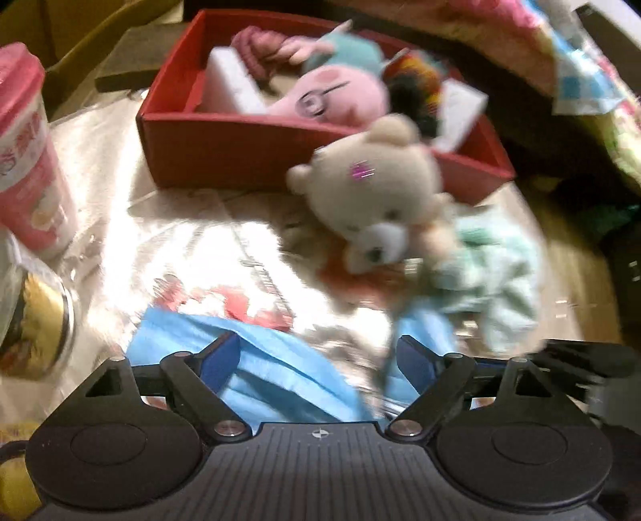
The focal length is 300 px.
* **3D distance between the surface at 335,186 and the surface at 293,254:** 6.4 centimeters.
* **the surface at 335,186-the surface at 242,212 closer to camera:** The surface at 335,186.
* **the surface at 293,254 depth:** 20.3 centimeters.
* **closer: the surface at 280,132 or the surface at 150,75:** The surface at 280,132.
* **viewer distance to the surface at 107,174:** 17.9 centimeters.
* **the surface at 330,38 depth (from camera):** 20.1 centimeters.
